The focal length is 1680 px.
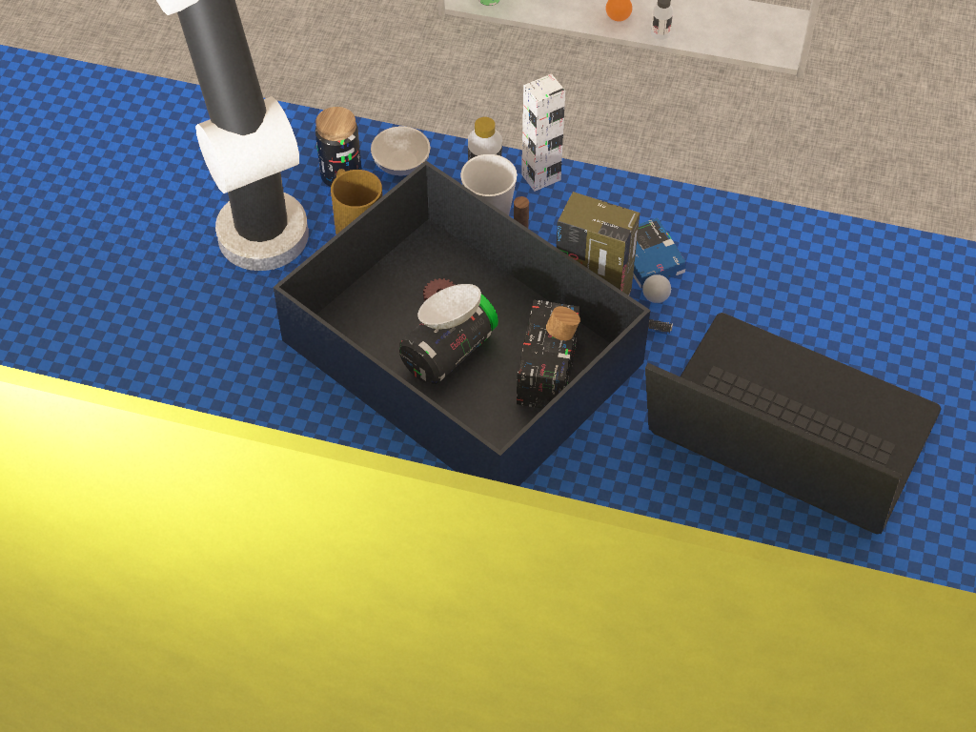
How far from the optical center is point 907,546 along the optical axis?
7.013 feet

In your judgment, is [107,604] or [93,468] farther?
[107,604]

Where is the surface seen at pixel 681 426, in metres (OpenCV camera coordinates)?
(0.249, 0.078, 2.159)

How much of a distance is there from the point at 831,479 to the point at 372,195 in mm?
773

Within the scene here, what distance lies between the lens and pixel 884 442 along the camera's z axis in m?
2.213

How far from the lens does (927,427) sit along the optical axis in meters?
2.228

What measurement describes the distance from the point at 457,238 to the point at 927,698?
948mm

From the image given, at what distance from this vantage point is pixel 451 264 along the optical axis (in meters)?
2.400

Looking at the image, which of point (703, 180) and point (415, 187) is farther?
point (703, 180)

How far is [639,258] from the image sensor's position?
237.6 cm

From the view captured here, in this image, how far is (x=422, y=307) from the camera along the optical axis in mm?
2248

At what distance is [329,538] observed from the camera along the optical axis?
1.958m

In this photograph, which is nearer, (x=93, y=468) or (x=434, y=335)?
(x=93, y=468)

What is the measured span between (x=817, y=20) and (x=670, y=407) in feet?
6.874

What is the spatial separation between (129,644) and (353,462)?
747mm

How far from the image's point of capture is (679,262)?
237.2 centimetres

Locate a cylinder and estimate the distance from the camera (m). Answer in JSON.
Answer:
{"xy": [562, 323], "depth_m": 2.200}

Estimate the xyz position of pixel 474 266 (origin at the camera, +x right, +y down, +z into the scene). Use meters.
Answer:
(-0.020, -0.142, 2.398)

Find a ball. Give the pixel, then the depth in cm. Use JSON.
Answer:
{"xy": [657, 289], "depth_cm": 233.2}
